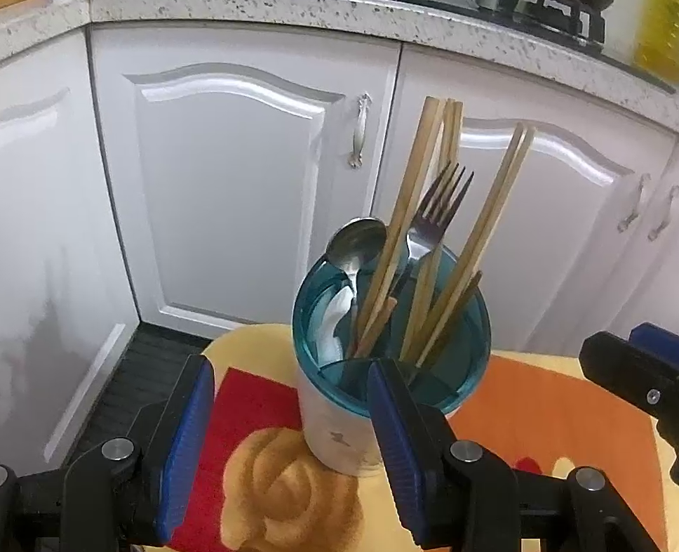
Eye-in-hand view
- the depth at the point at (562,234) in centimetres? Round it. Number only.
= 62
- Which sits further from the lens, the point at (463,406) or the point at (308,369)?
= point at (463,406)
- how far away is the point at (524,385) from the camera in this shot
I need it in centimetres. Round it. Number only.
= 38
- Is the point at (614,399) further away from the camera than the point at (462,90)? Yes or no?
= no
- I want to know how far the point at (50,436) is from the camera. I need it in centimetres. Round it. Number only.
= 59
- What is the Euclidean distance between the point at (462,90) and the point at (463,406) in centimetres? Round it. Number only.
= 38
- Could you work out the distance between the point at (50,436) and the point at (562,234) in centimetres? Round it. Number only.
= 92
